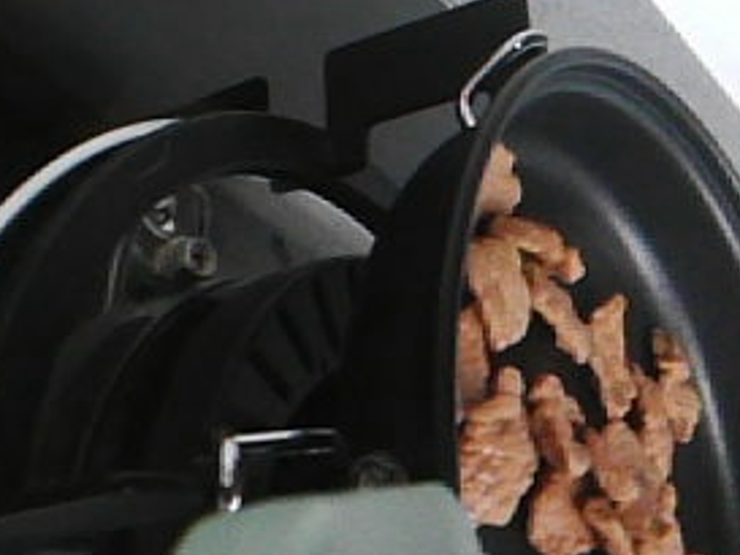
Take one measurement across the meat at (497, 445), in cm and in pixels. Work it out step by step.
Physical size ≈ 2.4 cm
Endpoints: (497, 377), (497, 523)
Size in the image = 523 - 377 = 146 px
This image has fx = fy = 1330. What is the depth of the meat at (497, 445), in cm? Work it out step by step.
Distance = focal length · physical size / size in the image = 1330 · 2.4 / 146 = 21.9 cm
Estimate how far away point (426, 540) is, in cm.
11.3
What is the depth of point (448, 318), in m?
0.176
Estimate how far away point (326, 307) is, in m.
0.235
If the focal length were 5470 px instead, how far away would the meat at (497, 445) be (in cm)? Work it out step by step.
Distance = focal length · physical size / size in the image = 5470 · 2.4 / 146 = 89.9 cm
